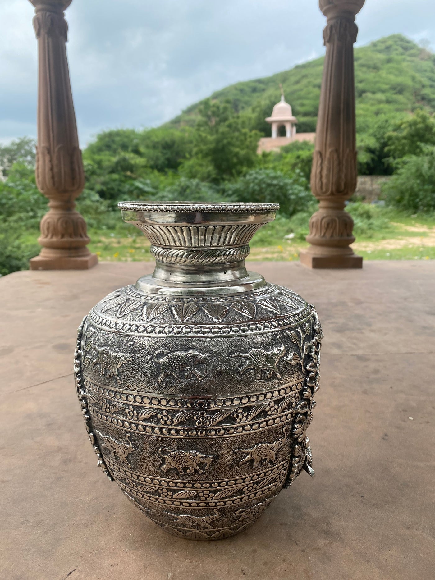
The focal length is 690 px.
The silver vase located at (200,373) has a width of two hundred eighty-four millimetres.
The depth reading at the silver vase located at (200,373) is seven hundred eighty-three millimetres.
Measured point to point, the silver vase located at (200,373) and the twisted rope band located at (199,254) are one hundred forty-seven millimetres apart.
